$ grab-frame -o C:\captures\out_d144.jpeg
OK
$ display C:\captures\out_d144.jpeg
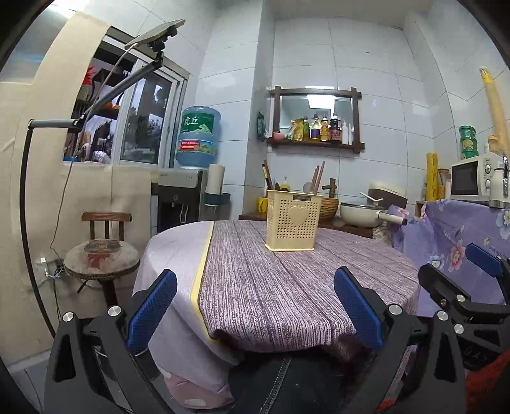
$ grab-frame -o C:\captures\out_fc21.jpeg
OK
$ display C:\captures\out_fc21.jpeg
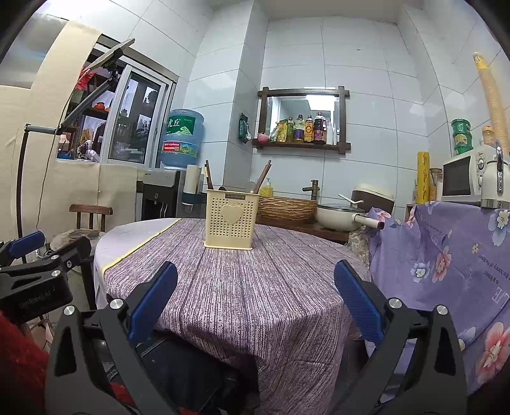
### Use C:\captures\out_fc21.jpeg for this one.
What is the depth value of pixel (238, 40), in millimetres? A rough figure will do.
1201

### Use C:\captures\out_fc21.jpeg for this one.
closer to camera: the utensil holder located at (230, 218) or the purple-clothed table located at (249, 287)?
purple-clothed table

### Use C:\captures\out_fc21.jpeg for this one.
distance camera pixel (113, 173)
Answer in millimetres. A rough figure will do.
964

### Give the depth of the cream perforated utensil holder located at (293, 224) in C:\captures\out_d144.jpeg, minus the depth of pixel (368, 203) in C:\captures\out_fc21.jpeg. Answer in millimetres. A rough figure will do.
-553

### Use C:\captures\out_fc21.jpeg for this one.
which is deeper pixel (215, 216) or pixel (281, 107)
pixel (281, 107)

